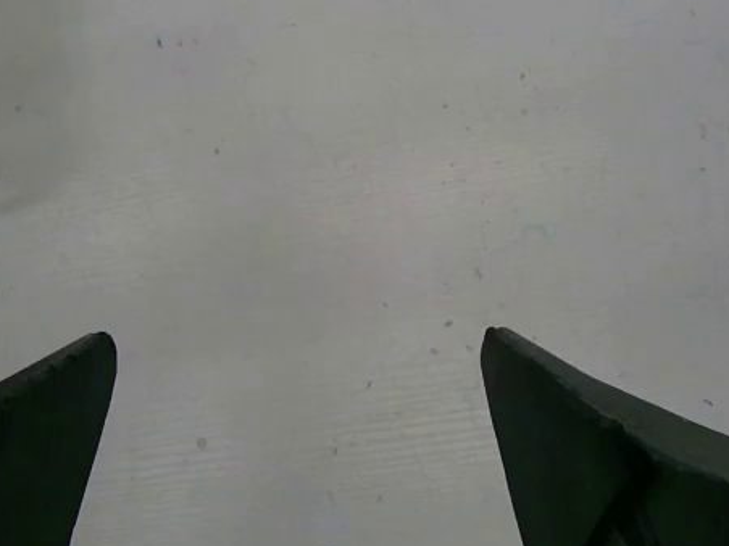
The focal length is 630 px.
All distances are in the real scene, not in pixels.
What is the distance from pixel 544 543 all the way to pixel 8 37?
325mm

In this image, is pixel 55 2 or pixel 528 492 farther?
pixel 55 2

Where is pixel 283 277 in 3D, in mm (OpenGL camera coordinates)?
(-41, -2, -311)

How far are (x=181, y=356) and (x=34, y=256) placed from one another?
3.43 inches

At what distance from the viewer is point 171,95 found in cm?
30.7

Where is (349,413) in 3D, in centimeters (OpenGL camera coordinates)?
(-0.8, -6.9, -31.3)

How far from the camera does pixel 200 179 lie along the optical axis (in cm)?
30.8

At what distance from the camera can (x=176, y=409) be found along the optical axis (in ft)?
1.001

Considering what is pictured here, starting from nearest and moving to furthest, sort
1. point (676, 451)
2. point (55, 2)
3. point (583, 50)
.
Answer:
point (676, 451) → point (55, 2) → point (583, 50)

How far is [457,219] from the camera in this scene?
0.320 metres

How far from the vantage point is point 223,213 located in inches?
12.16

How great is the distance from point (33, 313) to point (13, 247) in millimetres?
34

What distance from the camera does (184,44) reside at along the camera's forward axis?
0.308 m

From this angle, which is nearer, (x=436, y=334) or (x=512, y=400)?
(x=512, y=400)

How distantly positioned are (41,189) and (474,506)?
266 mm

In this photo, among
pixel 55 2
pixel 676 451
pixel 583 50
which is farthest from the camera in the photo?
pixel 583 50

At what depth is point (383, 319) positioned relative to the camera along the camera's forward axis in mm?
316

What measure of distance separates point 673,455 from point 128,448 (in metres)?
0.276

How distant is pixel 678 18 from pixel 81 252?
33.3 centimetres

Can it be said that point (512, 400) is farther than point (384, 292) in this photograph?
No

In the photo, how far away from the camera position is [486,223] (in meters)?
0.322

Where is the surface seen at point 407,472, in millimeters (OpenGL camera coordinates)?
(21, -98, -316)

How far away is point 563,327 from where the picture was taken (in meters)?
0.325
